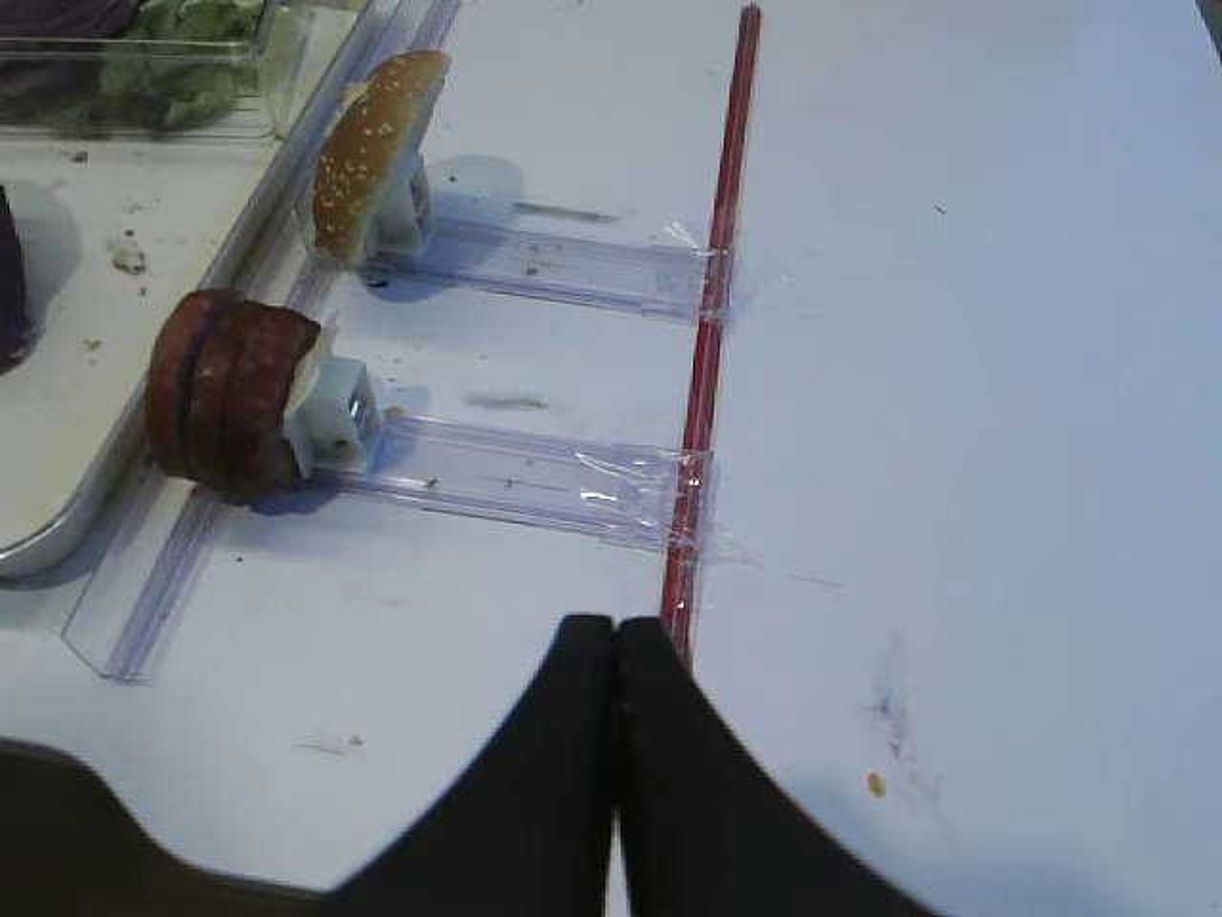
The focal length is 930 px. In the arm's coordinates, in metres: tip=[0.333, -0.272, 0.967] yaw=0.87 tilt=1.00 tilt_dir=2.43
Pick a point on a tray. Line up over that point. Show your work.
Tray: at (75, 488)
Going straight down, the gripper lands at: (602, 915)
Gap right in the image ~ -0.167 m
Gap up in the image ~ 0.116 m
Image right, in the arm's axes = (cos(yaw), sin(yaw)) = (cos(0.87), sin(0.87)) = (0.645, 0.764)
Image up, in the arm's axes = (-sin(yaw), cos(yaw)) = (-0.764, 0.645)
Move = gap right * image right + gap up * image up = -0.167 * (0.645, 0.764) + 0.116 * (-0.764, 0.645) = (-0.196, -0.053) m
Goal = tip + move = (0.333, -0.272) + (-0.196, -0.053) = (0.137, -0.325) m
Distance to move = sqrt((-0.196)**2 + (-0.053)**2) = 0.203 m
Lined up already (within 0.02 m)? 0.203 >= 0.02, so no
